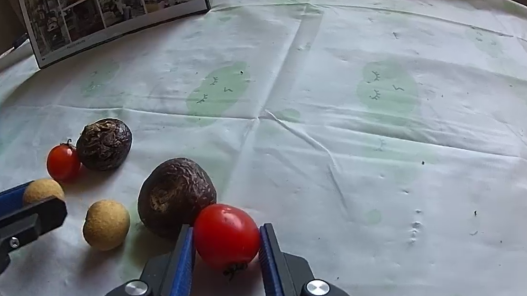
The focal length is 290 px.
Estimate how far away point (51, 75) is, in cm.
35.0
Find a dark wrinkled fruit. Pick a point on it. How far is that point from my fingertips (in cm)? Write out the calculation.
Where the fingertips would meet: pixel (229, 239), depth ≈ 12.9 cm
Dark wrinkled fruit: pixel (177, 189), depth ≈ 13.1 cm
Forward = object depth − fingertip depth = 13.1 − 12.9 = 0.2 cm
Right of the fingertips ≈ -2.4 cm
Down from the fingertips ≈ -2.3 cm
Straight-line distance = √(forward² + right² + down²) = √(0.2² + (-2.4)² + (-2.3)²) = 3.3 cm
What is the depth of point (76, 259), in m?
0.15
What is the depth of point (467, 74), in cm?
16.3
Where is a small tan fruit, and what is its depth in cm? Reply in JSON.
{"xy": [106, 221], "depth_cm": 13.5}
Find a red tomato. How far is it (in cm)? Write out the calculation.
Position in the image: (225, 236)
Edges: (197, 217), (253, 258)
Size in pixels = √((253 − 197)² + (258 − 217)²) = 69 px
Actual size ≈ 2.8 cm
Depth = focal length × actual size ÷ size in pixels = 290 × 2.8 ÷ 69 = 11.8 cm
